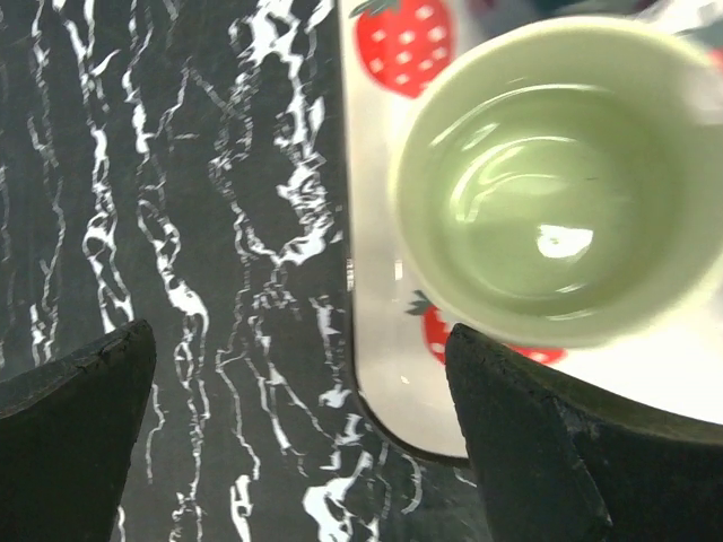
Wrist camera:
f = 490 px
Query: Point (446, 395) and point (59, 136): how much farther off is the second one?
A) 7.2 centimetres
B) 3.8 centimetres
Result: A) 7.2 centimetres
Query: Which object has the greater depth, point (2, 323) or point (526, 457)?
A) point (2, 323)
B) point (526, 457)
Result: A) point (2, 323)
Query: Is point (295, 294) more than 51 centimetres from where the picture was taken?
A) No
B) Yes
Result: A) No
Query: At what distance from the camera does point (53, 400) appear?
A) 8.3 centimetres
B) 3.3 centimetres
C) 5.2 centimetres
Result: A) 8.3 centimetres
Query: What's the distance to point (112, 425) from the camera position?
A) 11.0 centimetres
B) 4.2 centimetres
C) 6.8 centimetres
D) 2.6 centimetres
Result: A) 11.0 centimetres
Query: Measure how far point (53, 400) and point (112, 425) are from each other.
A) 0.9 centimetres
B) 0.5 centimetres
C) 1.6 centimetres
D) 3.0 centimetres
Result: D) 3.0 centimetres
